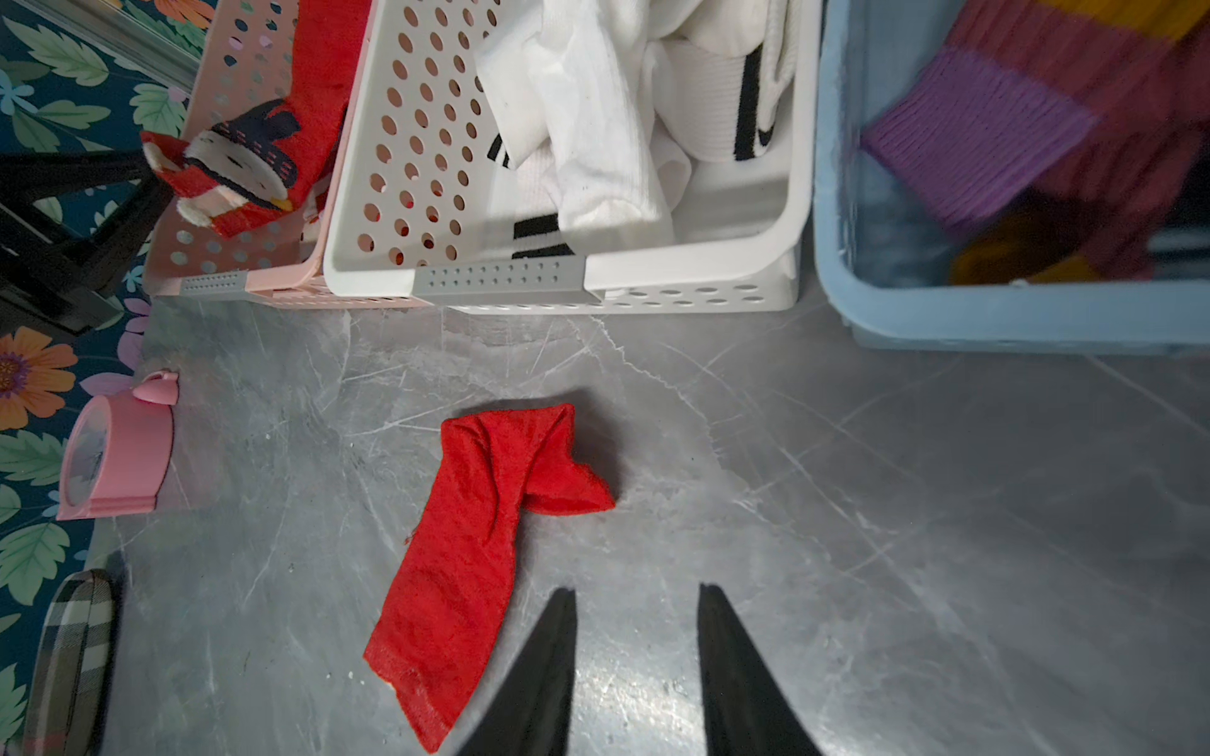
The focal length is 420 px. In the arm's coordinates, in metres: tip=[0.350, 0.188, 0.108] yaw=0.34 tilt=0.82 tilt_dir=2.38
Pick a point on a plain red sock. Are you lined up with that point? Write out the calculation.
Plain red sock: pixel (472, 542)
Spot straight below the gripper: (728, 551)
Gap right in the image: about -0.138 m
Gap up in the image: about -0.004 m
Image right, in the arm's axes = (cos(yaw), sin(yaw)) = (cos(0.34), sin(0.34)) = (0.943, 0.333)
Image up, in the arm's axes = (-sin(yaw), cos(yaw)) = (-0.333, 0.943)
Move = gap right * image right + gap up * image up = -0.138 * (0.943, 0.333) + (-0.004) * (-0.333, 0.943) = (-0.129, -0.050) m
New position = tip + move = (0.350, 0.188) + (-0.129, -0.050) = (0.221, 0.138) m
Distance to move = sqrt((-0.129)^2 + (-0.050)^2) = 0.138 m
Lined up (within 0.02 m)? 0.138 >= 0.02, so no
